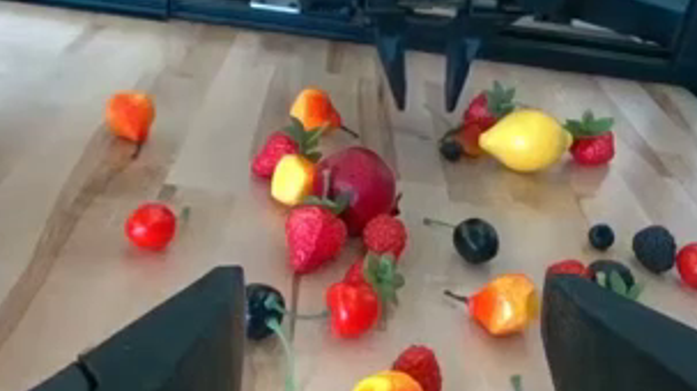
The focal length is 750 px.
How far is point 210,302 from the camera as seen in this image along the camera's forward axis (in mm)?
93

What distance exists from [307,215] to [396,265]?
0.059 m

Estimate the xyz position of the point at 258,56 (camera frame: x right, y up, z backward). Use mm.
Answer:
(-78, 121, -643)

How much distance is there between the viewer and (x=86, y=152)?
1.547 feet

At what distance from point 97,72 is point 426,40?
0.324 m

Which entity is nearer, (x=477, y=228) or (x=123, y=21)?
(x=477, y=228)

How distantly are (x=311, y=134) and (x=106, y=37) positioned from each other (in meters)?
0.243

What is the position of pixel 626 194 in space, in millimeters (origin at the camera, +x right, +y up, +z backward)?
(199, 1, -538)

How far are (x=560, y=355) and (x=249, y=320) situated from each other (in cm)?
26.1

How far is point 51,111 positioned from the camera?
51.1 cm

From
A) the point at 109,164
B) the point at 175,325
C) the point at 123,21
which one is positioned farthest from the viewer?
the point at 123,21

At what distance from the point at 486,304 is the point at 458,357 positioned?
3.3cm

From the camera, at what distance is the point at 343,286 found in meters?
0.366

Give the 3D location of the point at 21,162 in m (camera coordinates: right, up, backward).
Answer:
(-0.201, 0.021, -0.451)

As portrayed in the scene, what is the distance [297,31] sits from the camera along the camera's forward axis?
71.7 centimetres

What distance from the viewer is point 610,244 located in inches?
18.35

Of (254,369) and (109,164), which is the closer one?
(254,369)

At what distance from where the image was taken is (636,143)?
612 millimetres

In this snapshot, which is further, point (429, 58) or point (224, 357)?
point (429, 58)

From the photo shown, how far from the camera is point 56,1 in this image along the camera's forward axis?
699mm

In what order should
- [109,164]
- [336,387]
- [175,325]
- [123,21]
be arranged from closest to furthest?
[175,325] < [336,387] < [109,164] < [123,21]

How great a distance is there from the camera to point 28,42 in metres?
0.605

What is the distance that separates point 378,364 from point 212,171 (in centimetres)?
18.7
